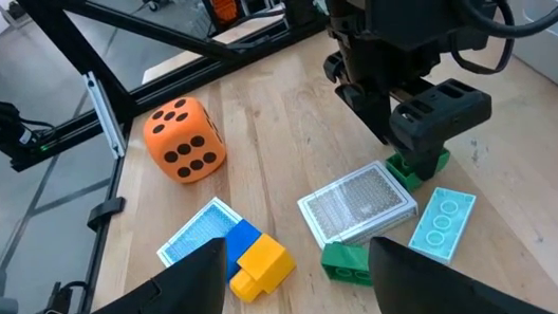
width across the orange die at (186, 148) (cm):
8.3
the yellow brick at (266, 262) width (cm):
4.1
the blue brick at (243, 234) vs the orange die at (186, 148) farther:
orange die
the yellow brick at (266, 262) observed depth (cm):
29.6
